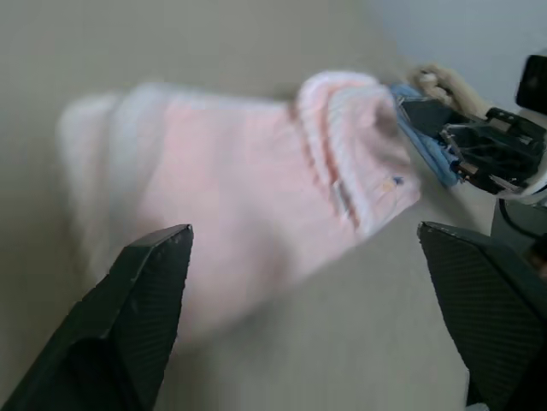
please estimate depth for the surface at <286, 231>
about 19.2cm

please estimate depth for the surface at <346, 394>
about 16.7cm

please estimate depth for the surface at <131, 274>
about 6.7cm

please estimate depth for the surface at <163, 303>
about 7.7cm

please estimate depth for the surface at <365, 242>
about 24.8cm

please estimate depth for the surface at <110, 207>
about 13.2cm

